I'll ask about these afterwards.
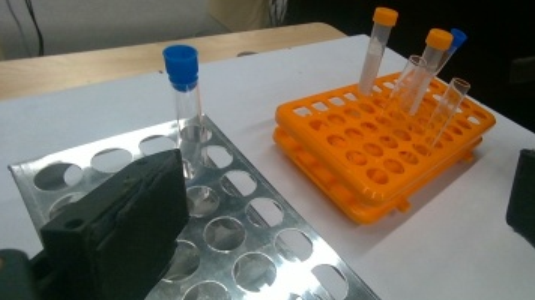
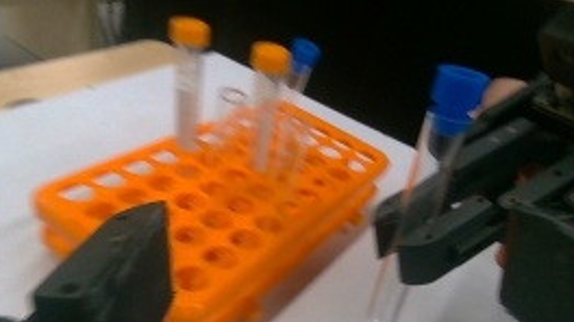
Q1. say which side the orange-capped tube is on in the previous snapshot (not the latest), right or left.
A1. Right.

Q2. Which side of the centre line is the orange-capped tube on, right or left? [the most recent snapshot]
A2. Left.

